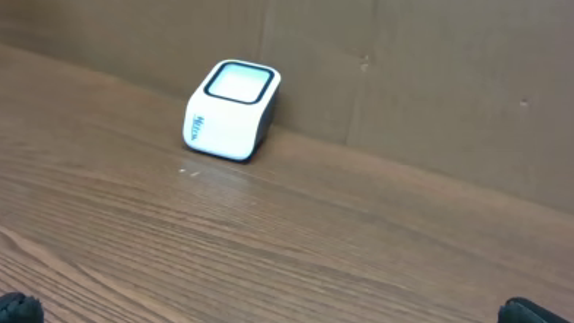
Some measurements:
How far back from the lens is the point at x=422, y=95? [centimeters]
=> Looks like 59.4 centimeters.
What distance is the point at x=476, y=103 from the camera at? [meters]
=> Roughly 0.572 meters from the viewpoint.
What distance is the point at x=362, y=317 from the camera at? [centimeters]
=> About 36.5 centimeters.
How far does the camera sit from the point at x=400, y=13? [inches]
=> Looks like 22.4 inches.
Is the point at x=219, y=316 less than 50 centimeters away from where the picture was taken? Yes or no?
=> Yes.
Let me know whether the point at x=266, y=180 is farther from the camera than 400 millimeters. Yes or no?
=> Yes.
